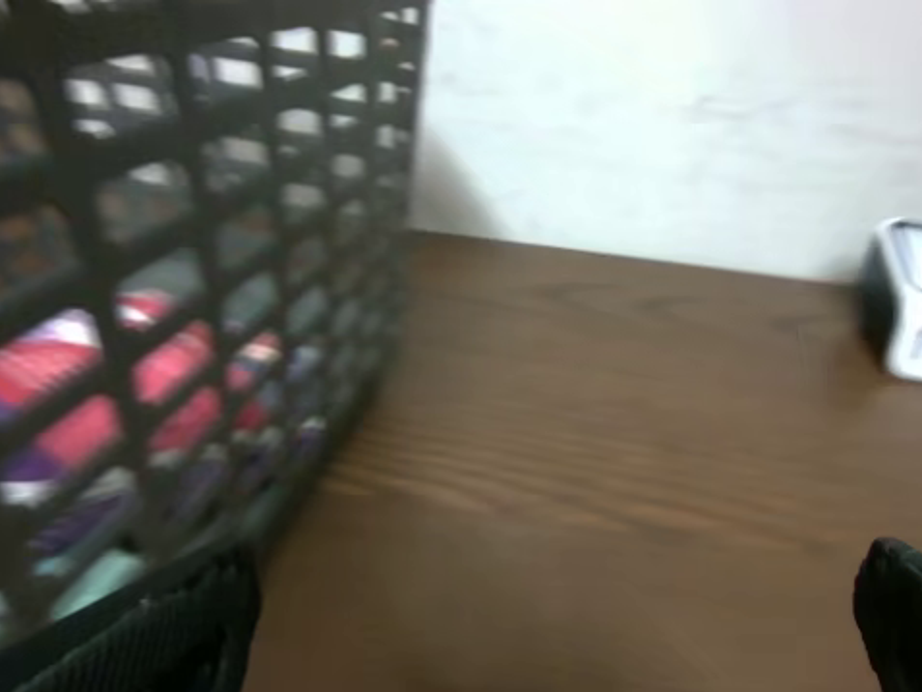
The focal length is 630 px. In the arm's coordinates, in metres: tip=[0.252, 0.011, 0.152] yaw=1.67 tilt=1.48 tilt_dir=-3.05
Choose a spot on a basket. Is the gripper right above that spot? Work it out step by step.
Basket: pixel (172, 136)
Spot straight below the gripper: below the picture
Offset right in the picture: about -0.101 m
Offset up in the picture: about 0.098 m
Picture right, in the arm's axes = (cos(yaw), sin(yaw)) = (cos(1.67), sin(1.67)) = (-0.099, 0.995)
Picture up, in the arm's axes = (-sin(yaw), cos(yaw)) = (-0.995, -0.099)
Move = offset right * picture right + offset up * picture up = -0.101 * (-0.099, 0.995) + 0.098 * (-0.995, -0.099) = (-0.088, -0.110) m
Target = tip + move = (0.252, 0.011) + (-0.088, -0.110) = (0.164, -0.099) m
Length of the move = sqrt((-0.088)^2 + (-0.110)^2) = 0.141 m
Lined up (within 0.02 m)? 0.141 >= 0.02, so no
